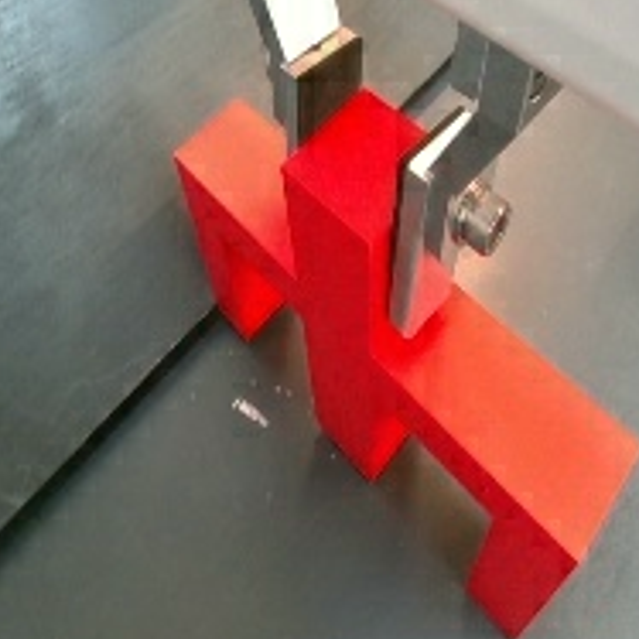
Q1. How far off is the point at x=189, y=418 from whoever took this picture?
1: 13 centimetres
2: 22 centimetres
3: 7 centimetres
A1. 2

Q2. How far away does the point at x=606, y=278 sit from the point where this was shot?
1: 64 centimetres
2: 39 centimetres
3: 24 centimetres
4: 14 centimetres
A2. 3

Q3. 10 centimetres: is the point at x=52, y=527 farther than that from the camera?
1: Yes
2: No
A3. 1

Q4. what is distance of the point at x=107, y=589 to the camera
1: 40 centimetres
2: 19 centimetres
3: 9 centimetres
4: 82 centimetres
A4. 2

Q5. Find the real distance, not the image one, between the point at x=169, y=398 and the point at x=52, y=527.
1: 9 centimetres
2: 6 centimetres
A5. 2

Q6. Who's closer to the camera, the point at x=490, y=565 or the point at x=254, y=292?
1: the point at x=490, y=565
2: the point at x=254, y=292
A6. 1

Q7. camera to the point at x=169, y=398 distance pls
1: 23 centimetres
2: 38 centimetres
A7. 1

